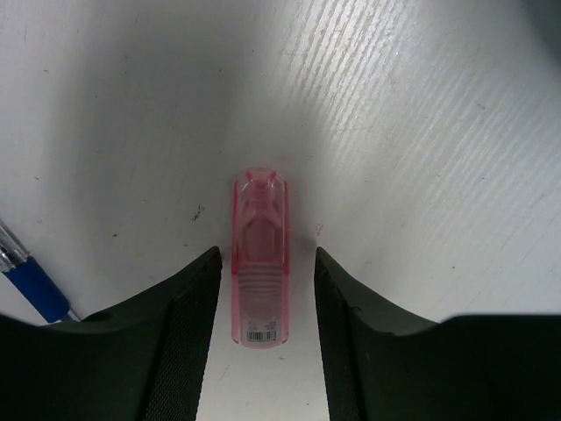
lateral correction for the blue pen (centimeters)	left 10.2
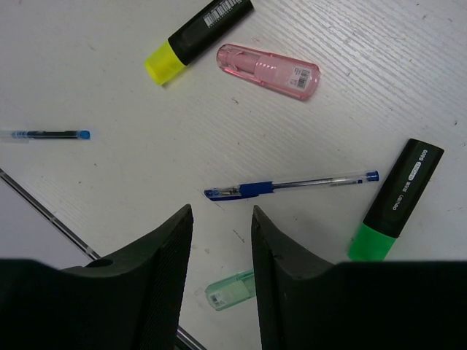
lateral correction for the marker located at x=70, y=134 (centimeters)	left 17.5
